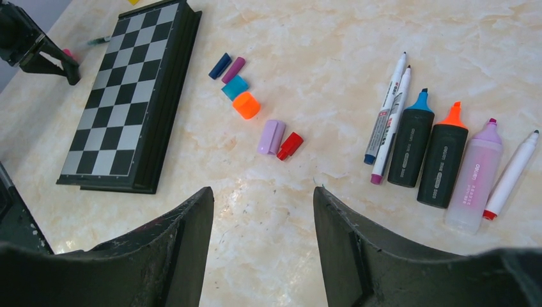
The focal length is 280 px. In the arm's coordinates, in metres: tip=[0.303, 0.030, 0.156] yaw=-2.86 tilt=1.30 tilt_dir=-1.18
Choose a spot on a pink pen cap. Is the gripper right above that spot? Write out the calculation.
Pink pen cap: at (275, 127)
Where the gripper would land: (319, 230)
Gap right in the image ≈ -0.037 m
Gap up in the image ≈ 0.114 m
Image right, in the arm's axes = (cos(yaw), sin(yaw)) = (cos(-2.86), sin(-2.86)) = (-0.961, -0.278)
Image up, in the arm's axes = (-sin(yaw), cos(yaw)) = (0.278, -0.961)
Move = gap right × image right + gap up × image up = -0.037 × (-0.961, -0.278) + 0.114 × (0.278, -0.961) = (0.067, -0.099) m
New position = tip + move = (0.303, 0.030) + (0.067, -0.099) = (0.370, -0.069) m
Length of the move = √(0.067² + (-0.099)²) = 0.120 m
Lined up (within 0.02 m)? 0.120 ≥ 0.02, so no
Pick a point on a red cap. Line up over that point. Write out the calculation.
Red cap: at (292, 143)
Where the gripper would land: (319, 230)
Gap right in the image ≈ -0.020 m
Gap up in the image ≈ 0.093 m
Image right, in the arm's axes = (cos(yaw), sin(yaw)) = (cos(-2.86), sin(-2.86)) = (-0.961, -0.278)
Image up, in the arm's axes = (-sin(yaw), cos(yaw)) = (0.278, -0.961)
Move = gap right × image right + gap up × image up = -0.020 × (-0.961, -0.278) + 0.093 × (0.278, -0.961) = (0.045, -0.084) m
New position = tip + move = (0.303, 0.030) + (0.045, -0.084) = (0.348, -0.054) m
Length of the move = √(0.045² + (-0.084)²) = 0.095 m
Lined up before moving (within 0.02 m)? 0.095 ≥ 0.02, so no
